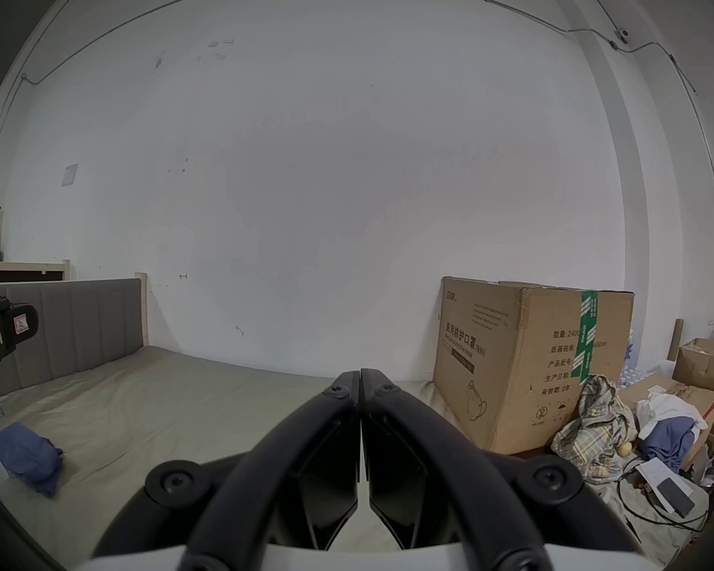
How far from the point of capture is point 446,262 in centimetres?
115.1

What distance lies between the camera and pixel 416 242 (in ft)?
3.748

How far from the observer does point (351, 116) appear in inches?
42.92

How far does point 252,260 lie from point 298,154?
0.539 m

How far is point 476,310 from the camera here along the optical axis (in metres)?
0.811

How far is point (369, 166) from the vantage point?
111.2cm

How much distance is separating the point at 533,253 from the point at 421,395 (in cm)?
89.4

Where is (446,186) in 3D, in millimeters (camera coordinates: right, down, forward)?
(419, -459, 1121)

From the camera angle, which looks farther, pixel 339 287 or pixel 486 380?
pixel 339 287

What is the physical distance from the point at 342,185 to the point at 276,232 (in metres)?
0.364

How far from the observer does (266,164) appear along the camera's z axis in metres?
1.104

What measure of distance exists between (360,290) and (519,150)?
1128 mm

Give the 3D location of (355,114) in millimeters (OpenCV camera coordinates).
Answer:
(-11, -821, 1089)

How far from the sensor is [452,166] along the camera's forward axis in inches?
43.82

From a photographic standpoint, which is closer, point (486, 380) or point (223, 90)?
point (486, 380)

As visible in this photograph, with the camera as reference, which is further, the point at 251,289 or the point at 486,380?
the point at 251,289

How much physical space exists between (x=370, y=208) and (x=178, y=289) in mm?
1032

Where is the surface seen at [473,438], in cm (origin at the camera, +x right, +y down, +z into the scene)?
(35.5, 48.8, 68.9)

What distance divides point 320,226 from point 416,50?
116.8 cm

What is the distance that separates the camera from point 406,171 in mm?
1115

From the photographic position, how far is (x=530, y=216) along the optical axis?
44.67 inches
